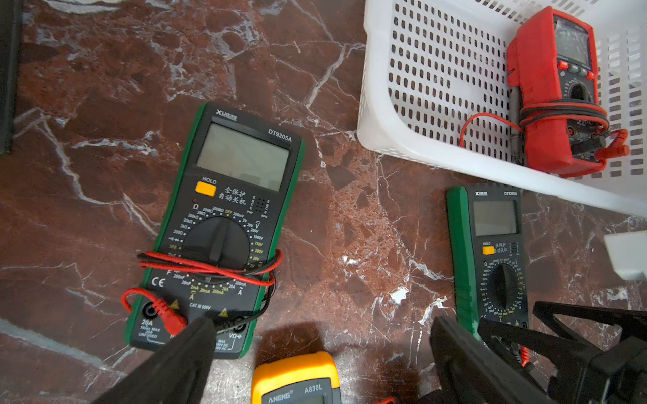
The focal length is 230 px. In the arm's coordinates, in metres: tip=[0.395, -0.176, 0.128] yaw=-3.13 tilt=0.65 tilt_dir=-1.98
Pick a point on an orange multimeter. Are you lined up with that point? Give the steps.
Orange multimeter: at (300, 379)
Going straight down, the gripper lands at: (284, 275)
Gap right in the image ≈ 0.010 m
Gap up in the image ≈ -0.068 m
Image right, in the arm's axes = (cos(yaw), sin(yaw)) = (cos(-3.13), sin(-3.13)) = (-1.000, -0.012)
Image up, in the arm's axes = (-sin(yaw), cos(yaw)) = (0.012, -1.000)
Move = gap right × image right + gap up × image up = 0.010 × (-1.000, -0.012) + (-0.068) × (0.012, -1.000) = (-0.011, 0.068) m
New position = tip + move = (0.395, -0.176) + (-0.011, 0.068) = (0.384, -0.108) m
Distance to move = √((-0.011)² + 0.068²) = 0.069 m
Lined up (within 0.02 m)? 0.069 ≥ 0.02, so no
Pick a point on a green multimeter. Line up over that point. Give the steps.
Green multimeter: at (484, 206)
Going straight down, the gripper lands at: (284, 275)
Gap right in the image ≈ 0.209 m
Gap up in the image ≈ 0.061 m
Image right, in the arm's axes = (cos(yaw), sin(yaw)) = (cos(-3.13), sin(-3.13)) = (-1.000, -0.012)
Image up, in the arm's axes = (-sin(yaw), cos(yaw)) = (0.012, -1.000)
Move = gap right × image right + gap up × image up = 0.209 × (-1.000, -0.012) + 0.061 × (0.012, -1.000) = (-0.208, -0.064) m
New position = tip + move = (0.395, -0.176) + (-0.208, -0.064) = (0.187, -0.240) m
Distance to move = √((-0.208)² + (-0.064)²) = 0.218 m
Lined up before moving (within 0.02 m)? 0.218 ≥ 0.02, so no
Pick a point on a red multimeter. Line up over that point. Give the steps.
Red multimeter: at (551, 51)
Going straight down, the gripper lands at: (284, 275)
Gap right in the image ≈ 0.275 m
Gap up in the image ≈ 0.217 m
Image right, in the arm's axes = (cos(yaw), sin(yaw)) = (cos(-3.13), sin(-3.13)) = (-1.000, -0.012)
Image up, in the arm's axes = (-sin(yaw), cos(yaw)) = (0.012, -1.000)
Move = gap right × image right + gap up × image up = 0.275 × (-1.000, -0.012) + 0.217 × (0.012, -1.000) = (-0.272, -0.220) m
New position = tip + move = (0.395, -0.176) + (-0.272, -0.220) = (0.123, -0.396) m
Distance to move = √((-0.272)² + (-0.220)²) = 0.350 m
Lined up before moving (within 0.02 m)? 0.350 ≥ 0.02, so no
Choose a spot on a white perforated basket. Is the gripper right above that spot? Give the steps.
White perforated basket: at (436, 44)
Going straight down, the gripper lands at: (284, 275)
Gap right in the image ≈ 0.172 m
Gap up in the image ≈ 0.240 m
Image right, in the arm's axes = (cos(yaw), sin(yaw)) = (cos(-3.13), sin(-3.13)) = (-1.000, -0.012)
Image up, in the arm's axes = (-sin(yaw), cos(yaw)) = (0.012, -1.000)
Move = gap right × image right + gap up × image up = 0.172 × (-1.000, -0.012) + 0.240 × (0.012, -1.000) = (-0.169, -0.242) m
New position = tip + move = (0.395, -0.176) + (-0.169, -0.242) = (0.226, -0.418) m
Distance to move = √((-0.169)² + (-0.242)²) = 0.295 m
Lined up (within 0.02 m)? 0.295 ≥ 0.02, so no
